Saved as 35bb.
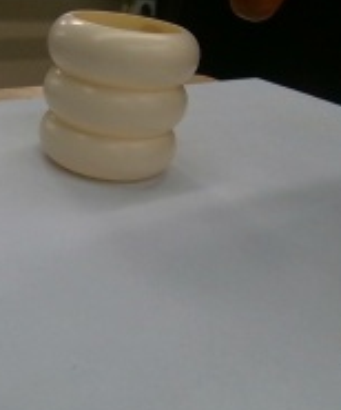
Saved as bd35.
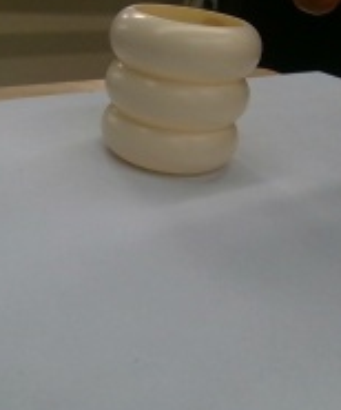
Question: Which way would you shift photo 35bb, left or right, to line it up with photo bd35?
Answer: right

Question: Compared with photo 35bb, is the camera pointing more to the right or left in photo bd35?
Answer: left

